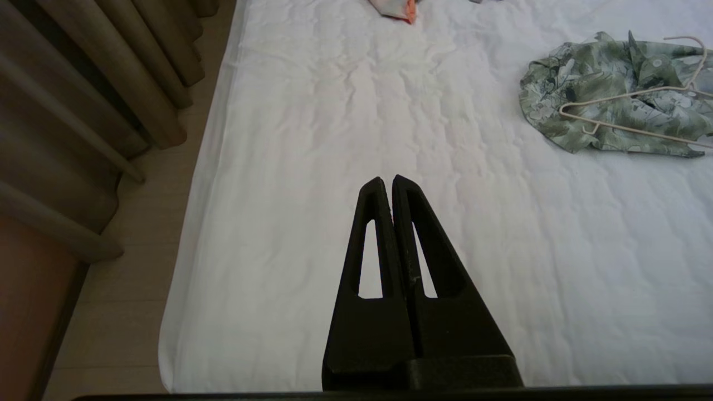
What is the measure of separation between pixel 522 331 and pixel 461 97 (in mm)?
450

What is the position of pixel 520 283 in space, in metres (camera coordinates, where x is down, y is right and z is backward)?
(0.116, 0.246, -0.543)

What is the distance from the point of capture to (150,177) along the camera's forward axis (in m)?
1.443

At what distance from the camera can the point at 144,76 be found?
130.5 cm

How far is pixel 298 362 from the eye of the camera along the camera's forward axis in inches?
20.46

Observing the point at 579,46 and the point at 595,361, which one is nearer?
the point at 595,361

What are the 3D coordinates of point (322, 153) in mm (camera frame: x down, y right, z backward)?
(-101, -66, -697)

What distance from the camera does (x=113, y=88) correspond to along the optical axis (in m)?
1.333

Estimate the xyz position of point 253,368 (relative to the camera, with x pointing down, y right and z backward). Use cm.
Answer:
(23.5, -15.0, -52.2)

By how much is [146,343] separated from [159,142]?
2.738 feet

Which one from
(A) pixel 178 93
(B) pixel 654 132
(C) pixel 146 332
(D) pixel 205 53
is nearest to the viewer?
(B) pixel 654 132

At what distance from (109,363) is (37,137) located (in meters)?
0.739

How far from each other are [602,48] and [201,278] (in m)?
0.839

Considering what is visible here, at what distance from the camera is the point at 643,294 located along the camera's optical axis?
0.520m

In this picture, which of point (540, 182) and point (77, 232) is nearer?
point (540, 182)

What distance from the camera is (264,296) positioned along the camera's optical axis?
0.574 meters

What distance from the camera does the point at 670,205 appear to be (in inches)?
22.70

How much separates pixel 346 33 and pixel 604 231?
666 millimetres

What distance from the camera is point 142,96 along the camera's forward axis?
132.8 centimetres

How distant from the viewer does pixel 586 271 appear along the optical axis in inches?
21.34

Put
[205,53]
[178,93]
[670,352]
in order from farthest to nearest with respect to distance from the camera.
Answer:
1. [205,53]
2. [178,93]
3. [670,352]

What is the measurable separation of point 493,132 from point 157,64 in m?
1.360

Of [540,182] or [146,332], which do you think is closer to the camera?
[540,182]
